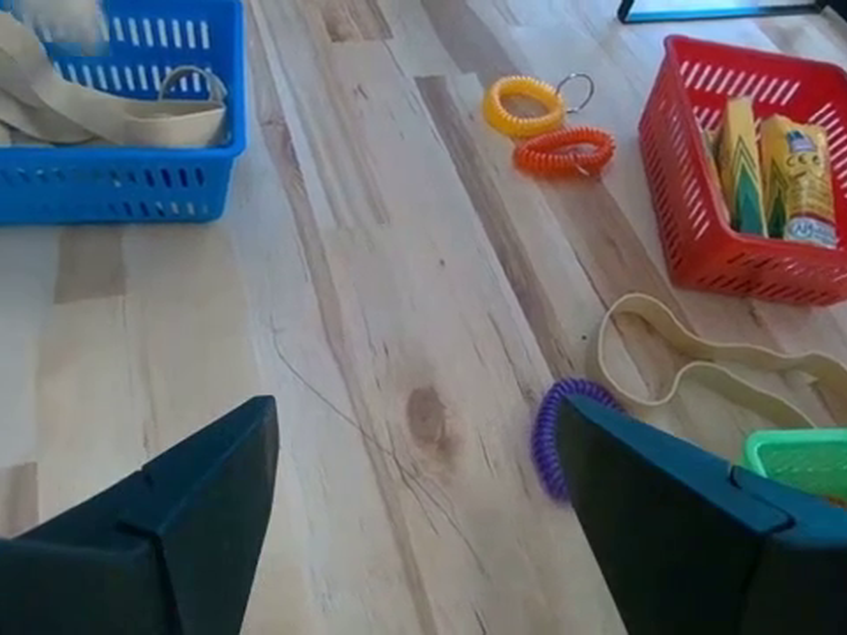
Where would you grab the orange coil at pixel (562, 152), its left or right side, to pull it out toward the nearest side edge of the image?
=> right
If the robot shifts sideways to the camera's right, does it go toward or away from the orange coil at pixel (562, 152)?
=> toward
